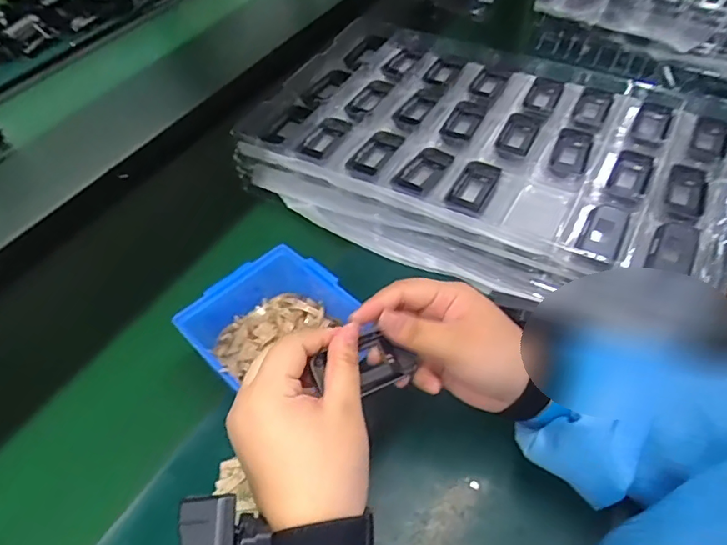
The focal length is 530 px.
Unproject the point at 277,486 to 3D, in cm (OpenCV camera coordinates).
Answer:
(-4.6, 11.4, 28.1)

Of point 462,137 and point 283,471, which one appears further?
point 462,137

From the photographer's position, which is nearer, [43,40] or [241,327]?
[241,327]

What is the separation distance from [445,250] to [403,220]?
0.174ft

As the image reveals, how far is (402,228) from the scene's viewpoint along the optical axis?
1.790 ft

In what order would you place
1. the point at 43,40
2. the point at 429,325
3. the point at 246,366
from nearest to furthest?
the point at 429,325 < the point at 246,366 < the point at 43,40

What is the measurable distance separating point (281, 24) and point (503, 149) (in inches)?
35.94

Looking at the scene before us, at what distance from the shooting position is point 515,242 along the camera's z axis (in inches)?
18.97

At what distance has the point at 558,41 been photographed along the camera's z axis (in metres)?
0.769

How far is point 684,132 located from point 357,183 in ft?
1.173

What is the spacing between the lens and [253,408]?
0.288 metres

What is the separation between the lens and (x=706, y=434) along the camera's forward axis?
1.173ft

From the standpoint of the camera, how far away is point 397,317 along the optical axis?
0.353 m

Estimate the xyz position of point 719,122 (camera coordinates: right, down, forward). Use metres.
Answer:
(0.388, -0.164, 0.569)

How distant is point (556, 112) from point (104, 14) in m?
0.856

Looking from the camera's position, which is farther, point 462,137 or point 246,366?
point 462,137

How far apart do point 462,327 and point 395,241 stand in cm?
20.9

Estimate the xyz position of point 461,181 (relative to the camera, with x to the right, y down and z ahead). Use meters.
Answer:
(0.098, -0.091, 0.528)

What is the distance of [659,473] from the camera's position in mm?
361

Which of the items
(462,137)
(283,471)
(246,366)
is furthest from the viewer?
(462,137)

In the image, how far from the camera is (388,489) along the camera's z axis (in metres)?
0.411

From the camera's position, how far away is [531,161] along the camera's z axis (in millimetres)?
548

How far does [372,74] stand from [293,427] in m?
0.506
